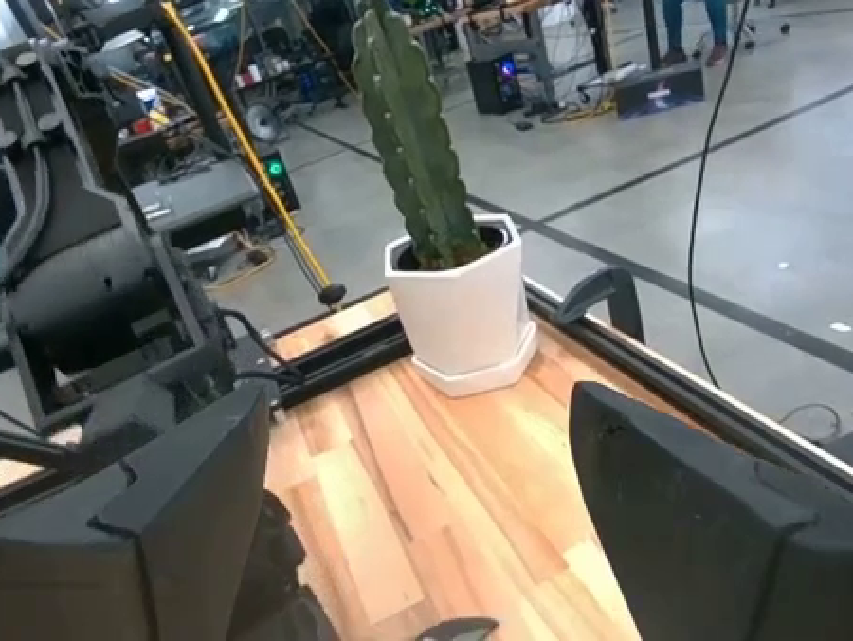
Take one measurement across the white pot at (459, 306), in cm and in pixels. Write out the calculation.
Real size ~ 11.9 cm
Edges: (405, 327), (524, 290)
Size in pixels = sqrt((524 - 405)**2 + (327 - 290)**2) = 125 px
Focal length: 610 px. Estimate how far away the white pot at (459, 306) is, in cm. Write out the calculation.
Depth = focal length * real size / size in pixels = 610 * 11.9 / 125 = 58.1 cm
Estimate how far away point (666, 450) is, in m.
0.08
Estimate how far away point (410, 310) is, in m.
0.59
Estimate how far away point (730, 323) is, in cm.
192.5
